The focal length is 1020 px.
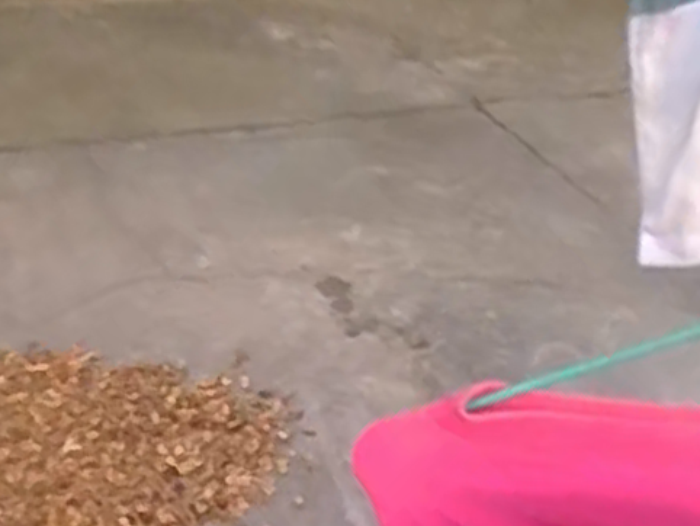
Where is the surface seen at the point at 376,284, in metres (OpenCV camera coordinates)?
(0.077, 0.061, 2.919)

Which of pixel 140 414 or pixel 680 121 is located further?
pixel 140 414

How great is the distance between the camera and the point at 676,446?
41.8cm

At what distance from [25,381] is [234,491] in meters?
0.697

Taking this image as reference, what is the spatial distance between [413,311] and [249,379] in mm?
632

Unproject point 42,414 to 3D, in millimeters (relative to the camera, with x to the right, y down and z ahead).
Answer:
(-717, 354, 2384)

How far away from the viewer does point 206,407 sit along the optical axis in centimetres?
239.1

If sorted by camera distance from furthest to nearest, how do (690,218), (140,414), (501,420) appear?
1. (140,414)
2. (690,218)
3. (501,420)

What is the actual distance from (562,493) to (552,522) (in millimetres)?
14

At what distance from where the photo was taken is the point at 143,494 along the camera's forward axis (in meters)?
2.129

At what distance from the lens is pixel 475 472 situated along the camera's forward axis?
41.7cm

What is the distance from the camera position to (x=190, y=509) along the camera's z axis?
6.805 ft

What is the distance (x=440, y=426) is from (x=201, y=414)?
2012mm

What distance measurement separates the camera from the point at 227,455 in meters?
2.254

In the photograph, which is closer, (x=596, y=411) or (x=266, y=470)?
(x=596, y=411)

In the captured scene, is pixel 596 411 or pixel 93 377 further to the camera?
pixel 93 377

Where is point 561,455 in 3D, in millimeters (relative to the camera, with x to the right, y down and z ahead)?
(86, 79, 417)

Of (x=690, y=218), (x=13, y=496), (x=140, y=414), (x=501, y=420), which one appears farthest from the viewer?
(x=140, y=414)

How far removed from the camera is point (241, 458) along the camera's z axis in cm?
224.5

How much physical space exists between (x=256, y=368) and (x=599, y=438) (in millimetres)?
2140

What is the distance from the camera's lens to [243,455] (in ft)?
7.399

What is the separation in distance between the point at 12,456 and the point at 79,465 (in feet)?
0.510

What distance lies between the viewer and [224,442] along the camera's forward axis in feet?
7.515
